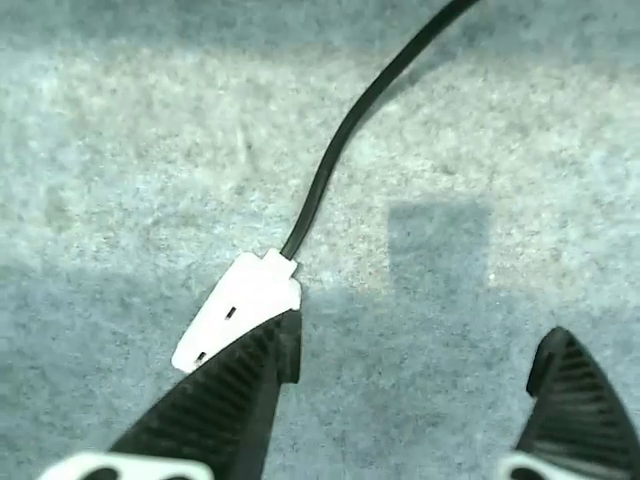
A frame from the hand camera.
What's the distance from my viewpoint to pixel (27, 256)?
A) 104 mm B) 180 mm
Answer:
B
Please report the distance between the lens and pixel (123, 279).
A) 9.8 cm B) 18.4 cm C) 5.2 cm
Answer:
B
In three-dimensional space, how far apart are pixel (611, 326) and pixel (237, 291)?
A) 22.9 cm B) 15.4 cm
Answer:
B
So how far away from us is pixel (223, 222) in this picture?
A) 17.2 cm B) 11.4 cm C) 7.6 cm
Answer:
A
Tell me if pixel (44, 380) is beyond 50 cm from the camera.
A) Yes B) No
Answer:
B
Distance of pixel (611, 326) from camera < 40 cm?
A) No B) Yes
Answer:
B
